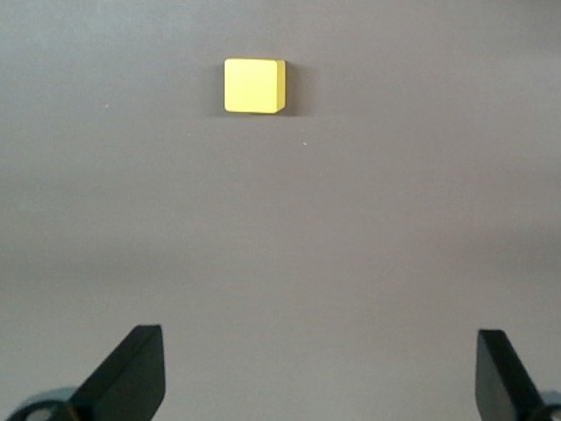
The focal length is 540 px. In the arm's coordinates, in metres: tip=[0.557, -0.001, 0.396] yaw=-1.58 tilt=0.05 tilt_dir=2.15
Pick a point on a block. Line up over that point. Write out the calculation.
Block: at (254, 84)
Where the gripper would land: (362, 150)
Error right in the picture: about -0.099 m
Error up in the picture: about 0.071 m
Picture right, in the arm's axes = (cos(yaw), sin(yaw)) = (cos(-1.58), sin(-1.58)) = (-0.009, -1.000)
Picture up, in the arm's axes = (-sin(yaw), cos(yaw)) = (1.000, -0.009)
Move = error right * picture right + error up * picture up = -0.099 * (-0.009, -1.000) + 0.071 * (1.000, -0.009) = (0.072, 0.098) m
New position = tip + move = (0.557, -0.001) + (0.072, 0.098) = (0.629, 0.097) m
Distance to move = sqrt(0.072^2 + 0.098^2) = 0.122 m
Lined up to begin with (within 0.02 m)? 0.122 >= 0.02, so no
